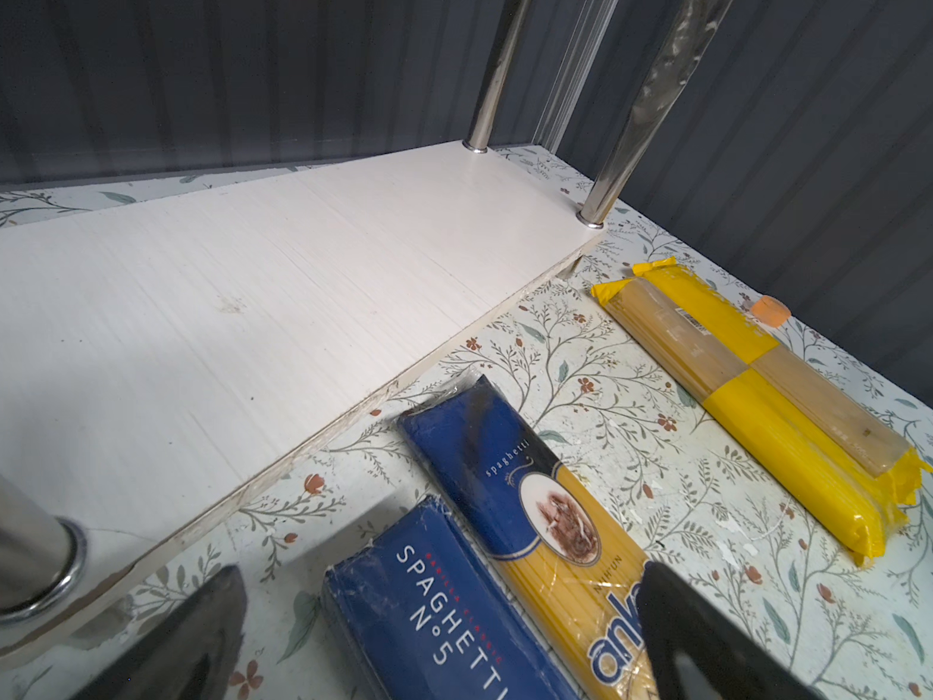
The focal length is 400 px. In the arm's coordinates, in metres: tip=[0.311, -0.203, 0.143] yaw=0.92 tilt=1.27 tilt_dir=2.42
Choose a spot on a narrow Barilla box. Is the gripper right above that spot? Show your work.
Narrow Barilla box: at (438, 618)
Going straight down, the gripper lands at: (385, 673)
Gap right in the picture ≈ 0.021 m
Gap up in the picture ≈ 0.019 m
Picture right, in the arm's axes = (cos(yaw), sin(yaw)) = (cos(0.92), sin(0.92)) = (0.606, 0.796)
Picture up, in the arm's axes = (-sin(yaw), cos(yaw)) = (-0.796, 0.606)
Move = gap right × picture right + gap up × picture up = 0.021 × (0.606, 0.796) + 0.019 × (-0.796, 0.606) = (-0.002, 0.028) m
Target = tip + move = (0.311, -0.203) + (-0.002, 0.028) = (0.309, -0.175) m
Length of the move = √((-0.002)² + 0.028²) = 0.028 m
Lined up (within 0.02 m)? 0.028 ≥ 0.02, so no
